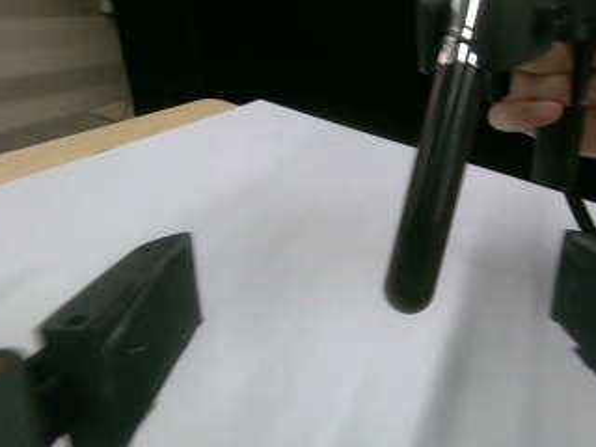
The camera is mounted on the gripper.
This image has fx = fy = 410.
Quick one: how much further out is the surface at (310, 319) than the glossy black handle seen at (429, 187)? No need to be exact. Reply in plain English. Seen from the camera, the surface at (310, 319) lies further off than the glossy black handle seen at (429, 187) by about 16 centimetres.
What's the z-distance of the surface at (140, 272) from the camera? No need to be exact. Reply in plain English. The distance from the camera to the surface at (140, 272) is 8 centimetres.
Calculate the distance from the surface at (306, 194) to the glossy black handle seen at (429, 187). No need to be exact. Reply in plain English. The distance of the surface at (306, 194) from the glossy black handle seen at (429, 187) is about 30 centimetres.
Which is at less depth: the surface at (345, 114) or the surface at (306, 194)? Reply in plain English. Of the surface at (345, 114) and the surface at (306, 194), the shallower in depth is the surface at (306, 194).
